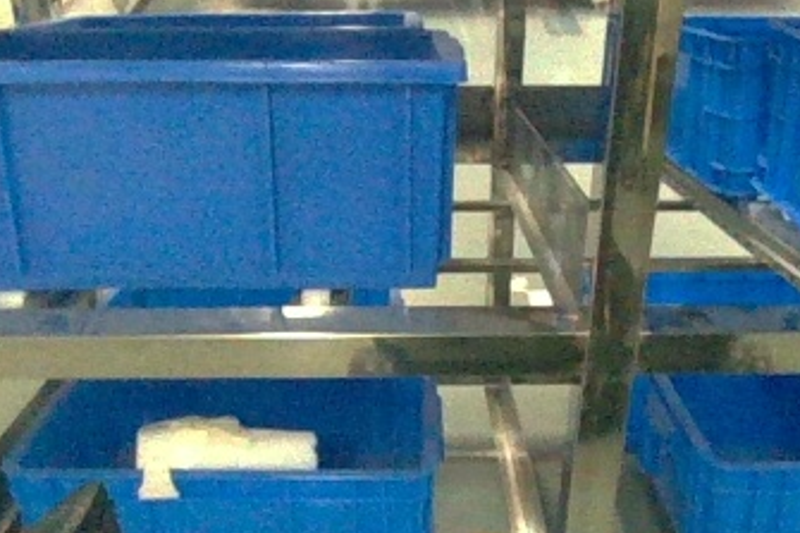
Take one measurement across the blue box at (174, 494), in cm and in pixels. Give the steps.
Actual size ≈ 40.2 cm
Edges: (13, 494), (431, 494)
Apparent size = 431 - 13 = 418 px
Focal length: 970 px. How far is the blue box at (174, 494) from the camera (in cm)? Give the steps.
Depth = focal length · actual size / apparent size = 970 · 40.2 / 418 = 93.3 cm
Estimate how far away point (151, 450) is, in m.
0.915
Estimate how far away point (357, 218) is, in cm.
71.0
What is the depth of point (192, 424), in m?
0.931
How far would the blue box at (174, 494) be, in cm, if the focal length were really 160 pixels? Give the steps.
Depth = focal length · actual size / apparent size = 160 · 40.2 / 418 = 15.4 cm
